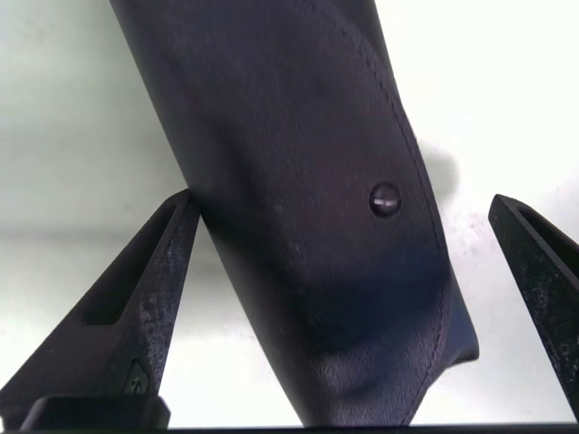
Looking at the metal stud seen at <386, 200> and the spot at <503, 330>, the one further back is the spot at <503, 330>.
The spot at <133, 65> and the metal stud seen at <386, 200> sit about 3.7in from each other.
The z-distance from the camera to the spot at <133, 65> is 5.2in.
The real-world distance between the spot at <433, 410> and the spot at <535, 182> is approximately 4.1in.
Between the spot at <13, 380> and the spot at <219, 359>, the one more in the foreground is the spot at <13, 380>.
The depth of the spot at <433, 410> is 6.5in.
